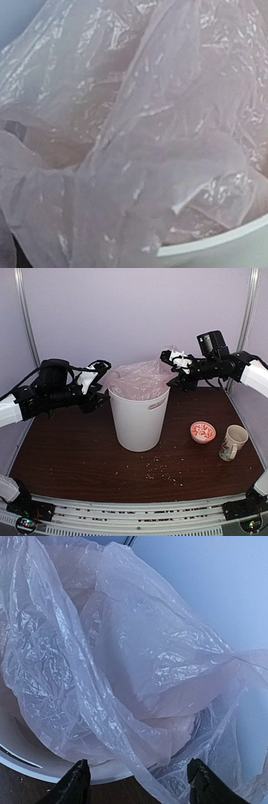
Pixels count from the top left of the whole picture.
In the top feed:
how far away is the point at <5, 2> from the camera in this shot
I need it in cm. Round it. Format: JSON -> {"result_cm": 48}
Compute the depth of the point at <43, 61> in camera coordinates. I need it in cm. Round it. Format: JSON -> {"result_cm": 21}
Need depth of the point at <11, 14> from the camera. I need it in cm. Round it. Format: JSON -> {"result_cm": 50}
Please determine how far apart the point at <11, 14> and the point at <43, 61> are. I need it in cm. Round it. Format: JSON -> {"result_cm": 36}
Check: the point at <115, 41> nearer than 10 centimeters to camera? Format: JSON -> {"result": false}
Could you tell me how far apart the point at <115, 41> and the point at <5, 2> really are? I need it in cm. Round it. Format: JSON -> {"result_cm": 37}
